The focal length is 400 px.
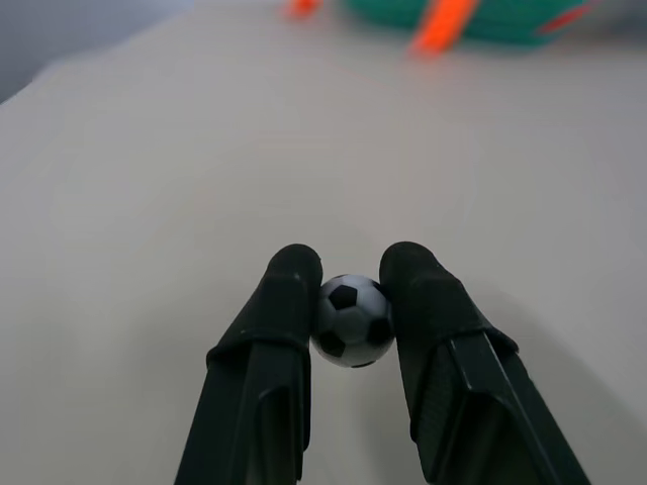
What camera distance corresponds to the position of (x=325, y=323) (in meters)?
0.08

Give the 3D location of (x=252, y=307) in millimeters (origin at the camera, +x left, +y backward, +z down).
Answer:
(12, -69, 11)

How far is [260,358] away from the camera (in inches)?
2.38

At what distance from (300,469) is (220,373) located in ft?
0.07

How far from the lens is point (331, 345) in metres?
0.08

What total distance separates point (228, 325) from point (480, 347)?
0.142 feet

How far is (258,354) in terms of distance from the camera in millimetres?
61

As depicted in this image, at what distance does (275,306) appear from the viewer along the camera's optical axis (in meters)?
0.07

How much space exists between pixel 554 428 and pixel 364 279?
0.147 feet

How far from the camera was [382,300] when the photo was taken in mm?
85

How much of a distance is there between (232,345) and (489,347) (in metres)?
0.04

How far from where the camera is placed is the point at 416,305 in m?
0.07

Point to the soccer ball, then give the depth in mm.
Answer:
(353, 318), 82 mm

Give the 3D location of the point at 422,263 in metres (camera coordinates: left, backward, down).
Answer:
(-0.020, -0.081, 0.004)

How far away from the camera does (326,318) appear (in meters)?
0.08
